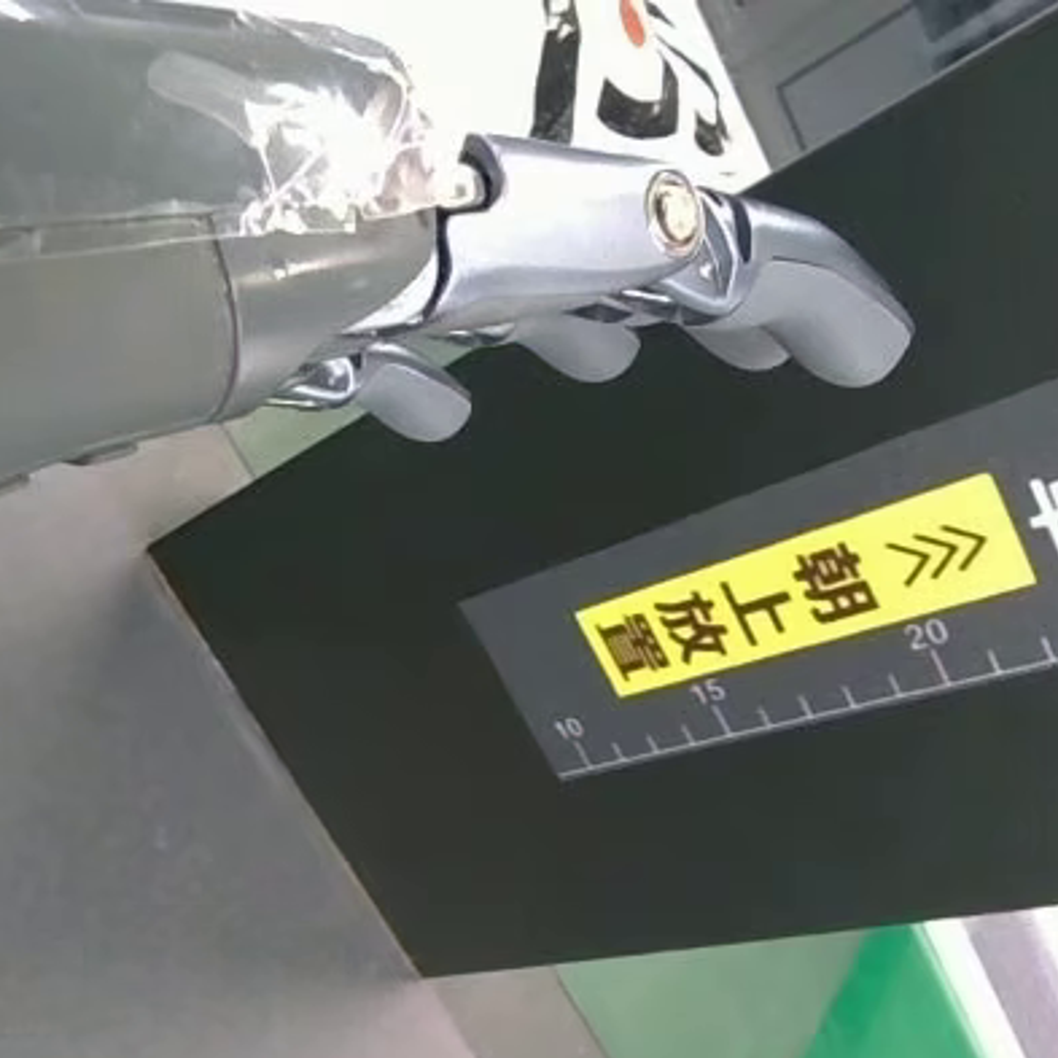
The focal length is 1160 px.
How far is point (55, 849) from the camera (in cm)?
24.1
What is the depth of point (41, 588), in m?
0.252
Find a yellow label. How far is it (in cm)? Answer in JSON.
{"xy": [916, 558], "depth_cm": 18.1}
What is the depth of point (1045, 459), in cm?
16.5
